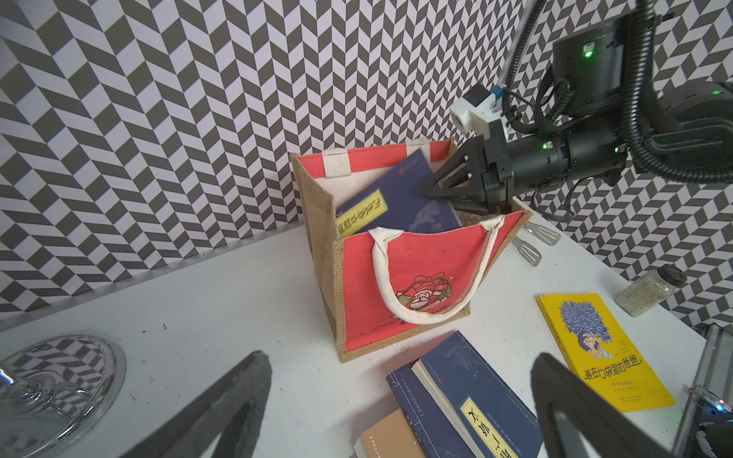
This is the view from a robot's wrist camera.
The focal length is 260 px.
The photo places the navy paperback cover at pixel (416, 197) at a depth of 12.8 in.
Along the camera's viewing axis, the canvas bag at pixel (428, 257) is 11.4 in out.
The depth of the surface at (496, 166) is 10.5 in.
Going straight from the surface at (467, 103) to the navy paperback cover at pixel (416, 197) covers 4.7 in.
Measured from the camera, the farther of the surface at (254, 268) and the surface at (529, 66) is the surface at (529, 66).
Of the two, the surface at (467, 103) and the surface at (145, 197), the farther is the surface at (145, 197).
